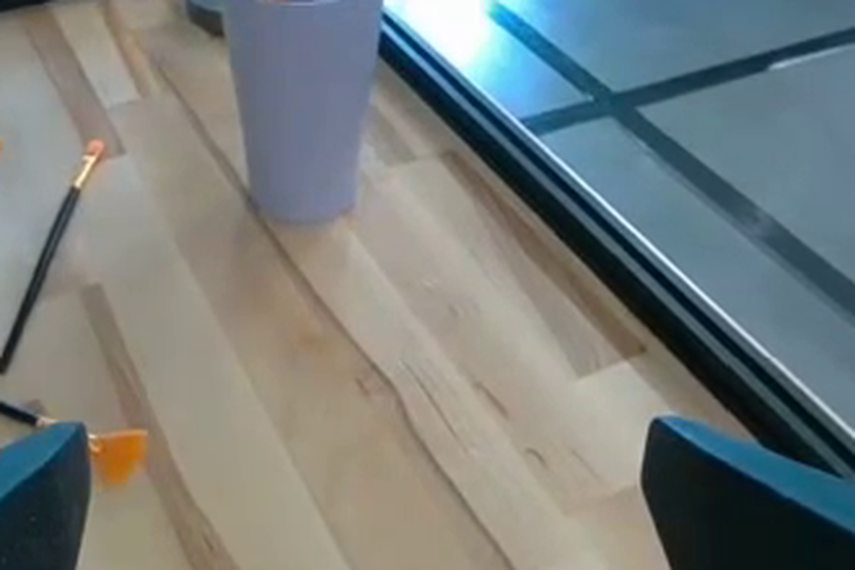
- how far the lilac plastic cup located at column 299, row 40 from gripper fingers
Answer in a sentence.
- The distance separating the lilac plastic cup located at column 299, row 40 from the fingertips is 0.292 m.
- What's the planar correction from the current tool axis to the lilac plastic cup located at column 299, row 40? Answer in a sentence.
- The sideways and vertical offset from the gripper's axis to the lilac plastic cup located at column 299, row 40 is 0.015 m to the left and 0.040 m up.
